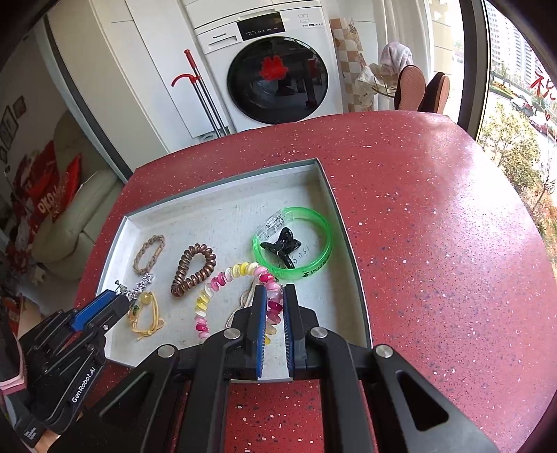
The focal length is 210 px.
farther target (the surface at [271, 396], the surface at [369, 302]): The surface at [369, 302].
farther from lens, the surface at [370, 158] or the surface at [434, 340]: The surface at [370, 158].
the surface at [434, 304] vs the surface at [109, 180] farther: The surface at [109, 180].
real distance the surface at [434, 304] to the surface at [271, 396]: 156 mm.
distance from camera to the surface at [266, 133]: 361 mm.
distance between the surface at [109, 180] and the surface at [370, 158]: 1181 mm.
